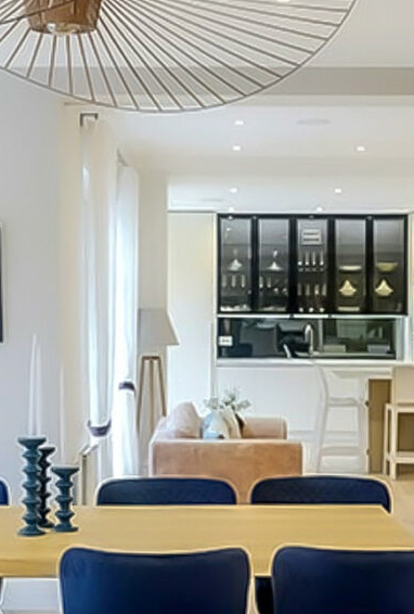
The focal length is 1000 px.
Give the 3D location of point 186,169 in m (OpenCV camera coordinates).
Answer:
(-0.16, -1.12, 8.24)

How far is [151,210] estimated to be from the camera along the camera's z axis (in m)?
8.42

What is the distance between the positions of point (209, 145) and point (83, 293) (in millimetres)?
2030

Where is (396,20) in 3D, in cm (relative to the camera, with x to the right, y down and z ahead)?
(77, -116, 405)

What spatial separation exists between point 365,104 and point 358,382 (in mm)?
5641

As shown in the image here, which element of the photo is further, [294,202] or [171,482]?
[294,202]

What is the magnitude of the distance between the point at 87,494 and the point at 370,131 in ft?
9.68

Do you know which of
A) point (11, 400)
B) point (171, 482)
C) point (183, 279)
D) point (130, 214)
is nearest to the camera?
point (171, 482)

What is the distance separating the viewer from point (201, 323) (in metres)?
11.3

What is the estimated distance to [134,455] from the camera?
743cm

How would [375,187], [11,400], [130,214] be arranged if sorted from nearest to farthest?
[11,400] → [130,214] → [375,187]

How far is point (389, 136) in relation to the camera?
6.73m

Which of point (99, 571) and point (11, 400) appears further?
point (11, 400)

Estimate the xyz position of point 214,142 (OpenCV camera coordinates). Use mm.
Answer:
(52, -1158, 7090)

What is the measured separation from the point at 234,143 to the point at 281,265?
468 centimetres

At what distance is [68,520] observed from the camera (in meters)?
3.27

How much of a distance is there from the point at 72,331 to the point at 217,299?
6275mm

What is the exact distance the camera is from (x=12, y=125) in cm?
488

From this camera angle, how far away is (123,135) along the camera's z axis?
6.66 m

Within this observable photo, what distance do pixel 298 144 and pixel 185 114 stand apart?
1.44 metres

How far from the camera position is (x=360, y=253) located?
1168 cm

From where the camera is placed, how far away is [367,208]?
11.3 m

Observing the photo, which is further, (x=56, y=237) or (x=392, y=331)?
(x=392, y=331)
